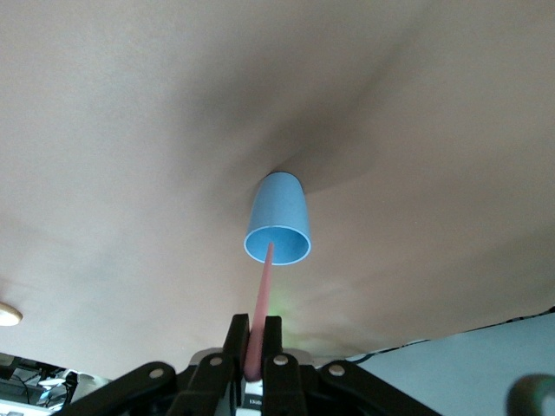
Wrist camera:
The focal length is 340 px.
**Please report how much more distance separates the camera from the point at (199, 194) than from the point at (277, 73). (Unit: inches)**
5.4

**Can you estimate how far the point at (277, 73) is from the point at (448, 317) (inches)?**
25.9

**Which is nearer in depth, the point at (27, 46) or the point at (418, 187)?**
point at (27, 46)

